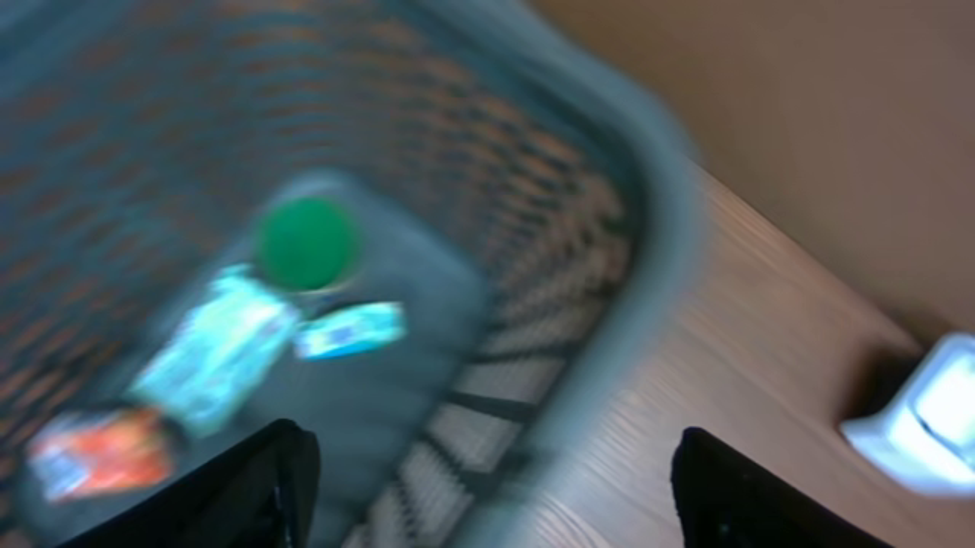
The estimated depth of the basket located at [421, 108] from the camera is 31.0 cm.
For the green lid located at [306, 238], the width is 6.9 cm.
The green lid located at [306, 238] has a depth from the camera of 35.5 cm.
